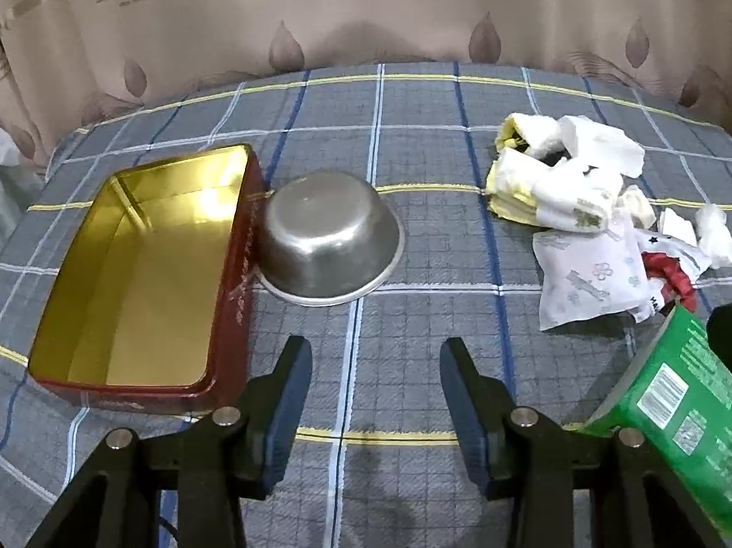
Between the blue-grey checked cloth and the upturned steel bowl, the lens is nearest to the upturned steel bowl.
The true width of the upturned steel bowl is 0.12 meters.
